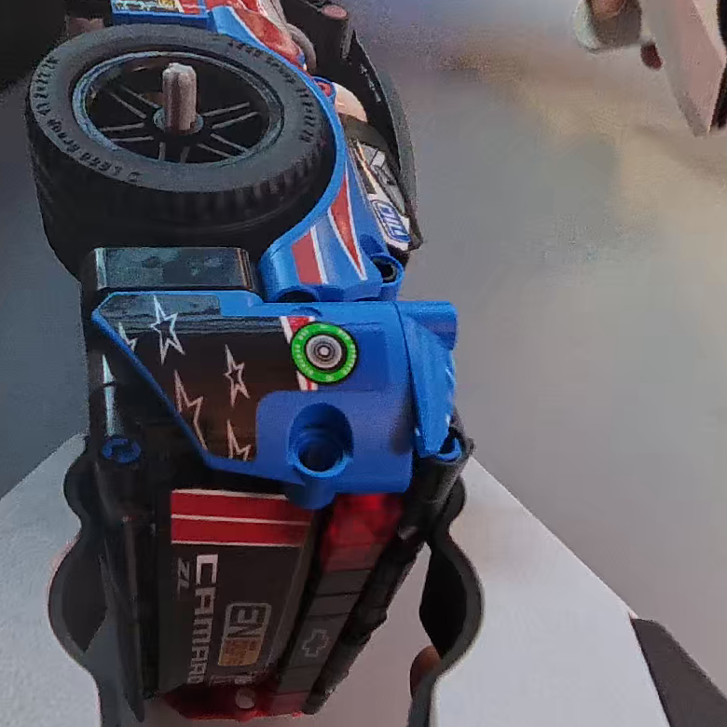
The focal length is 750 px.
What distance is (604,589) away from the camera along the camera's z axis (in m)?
0.095

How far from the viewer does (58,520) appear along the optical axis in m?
0.100

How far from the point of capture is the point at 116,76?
0.121 metres

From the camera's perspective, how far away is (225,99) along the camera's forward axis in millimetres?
128

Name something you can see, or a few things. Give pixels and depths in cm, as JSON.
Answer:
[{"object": "black wheel", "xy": [177, 145], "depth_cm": 11.8}]

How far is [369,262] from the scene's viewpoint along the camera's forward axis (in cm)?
11.3

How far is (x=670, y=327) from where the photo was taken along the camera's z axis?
1.018ft

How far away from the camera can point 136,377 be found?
0.302ft

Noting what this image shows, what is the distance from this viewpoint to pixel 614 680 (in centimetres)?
8.1
